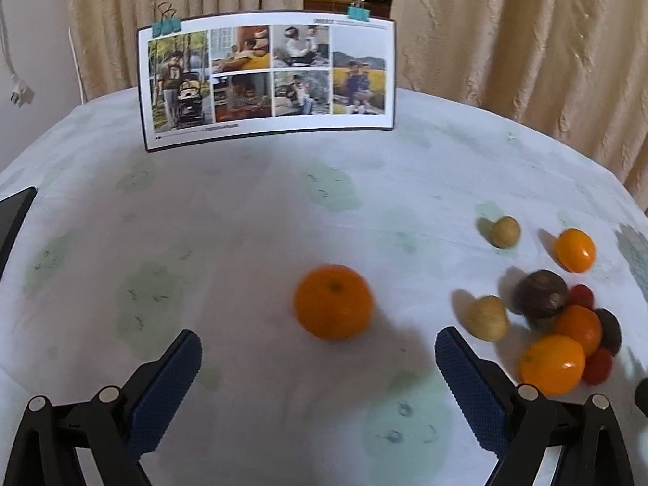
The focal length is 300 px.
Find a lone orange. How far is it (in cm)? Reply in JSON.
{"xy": [334, 301], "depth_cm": 13.3}
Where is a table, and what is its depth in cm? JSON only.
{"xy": [249, 217], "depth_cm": 21.0}
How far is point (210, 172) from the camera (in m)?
0.249
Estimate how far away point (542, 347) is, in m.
0.121
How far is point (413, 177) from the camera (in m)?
0.266
